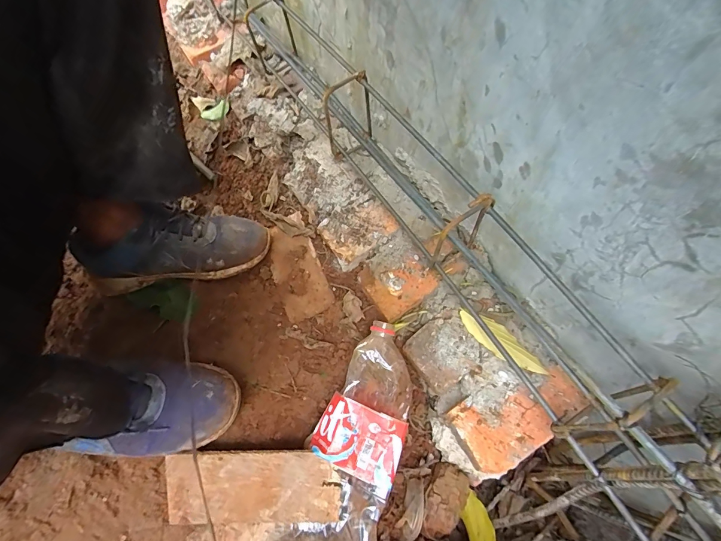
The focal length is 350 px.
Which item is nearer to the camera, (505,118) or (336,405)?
(505,118)

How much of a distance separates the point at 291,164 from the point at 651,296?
1.657 feet

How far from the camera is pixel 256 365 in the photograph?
487 millimetres

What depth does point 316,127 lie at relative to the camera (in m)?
0.597

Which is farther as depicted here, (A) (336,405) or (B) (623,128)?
(A) (336,405)

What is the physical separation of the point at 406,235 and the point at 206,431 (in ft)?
1.127

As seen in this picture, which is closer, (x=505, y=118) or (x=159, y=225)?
(x=505, y=118)

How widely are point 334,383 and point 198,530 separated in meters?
0.222

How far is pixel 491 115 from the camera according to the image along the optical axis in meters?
0.349

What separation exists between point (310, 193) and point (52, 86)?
312 mm

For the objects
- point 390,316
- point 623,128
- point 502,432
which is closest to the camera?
point 623,128

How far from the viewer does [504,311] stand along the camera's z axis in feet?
1.451

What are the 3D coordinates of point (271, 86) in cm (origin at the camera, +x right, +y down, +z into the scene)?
(-16.0, -33.2, 63.7)

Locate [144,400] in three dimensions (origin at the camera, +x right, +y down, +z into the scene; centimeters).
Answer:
(-23.3, 14.0, 38.1)

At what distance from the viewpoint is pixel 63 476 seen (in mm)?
410

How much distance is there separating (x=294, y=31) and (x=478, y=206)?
49.5 cm

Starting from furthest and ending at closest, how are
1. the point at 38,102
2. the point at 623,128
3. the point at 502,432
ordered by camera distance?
the point at 502,432 > the point at 38,102 > the point at 623,128

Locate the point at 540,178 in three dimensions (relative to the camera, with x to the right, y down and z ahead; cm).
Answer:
(17.0, -8.7, 33.3)

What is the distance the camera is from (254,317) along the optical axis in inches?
20.55

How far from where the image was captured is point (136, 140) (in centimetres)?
36.1

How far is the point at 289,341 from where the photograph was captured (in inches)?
20.11

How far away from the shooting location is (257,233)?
0.516 metres

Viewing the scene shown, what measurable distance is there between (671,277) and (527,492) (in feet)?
1.372
